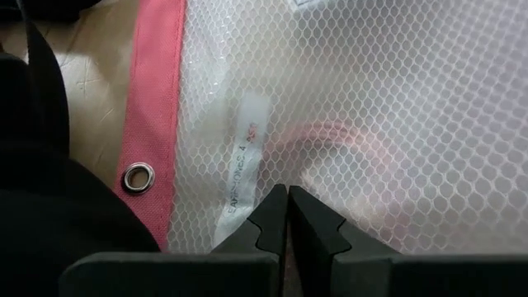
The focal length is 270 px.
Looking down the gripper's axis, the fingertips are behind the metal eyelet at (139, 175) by 0.8 cm.
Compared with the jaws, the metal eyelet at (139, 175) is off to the left.
